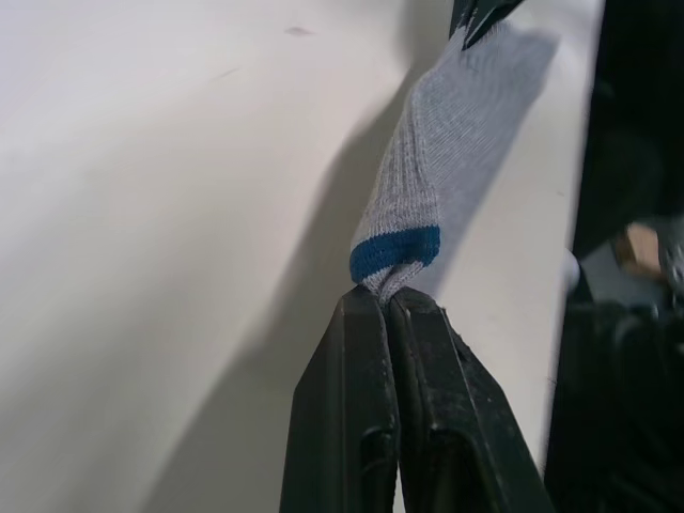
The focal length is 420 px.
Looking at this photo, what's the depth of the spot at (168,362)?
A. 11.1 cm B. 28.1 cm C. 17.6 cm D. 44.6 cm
A
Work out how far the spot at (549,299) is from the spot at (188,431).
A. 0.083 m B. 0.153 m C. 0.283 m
B
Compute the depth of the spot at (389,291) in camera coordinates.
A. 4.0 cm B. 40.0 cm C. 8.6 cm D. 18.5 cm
C
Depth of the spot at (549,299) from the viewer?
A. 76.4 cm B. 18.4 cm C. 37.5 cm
B
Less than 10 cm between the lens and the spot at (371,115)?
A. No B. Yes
A
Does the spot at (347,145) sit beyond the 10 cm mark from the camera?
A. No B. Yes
B
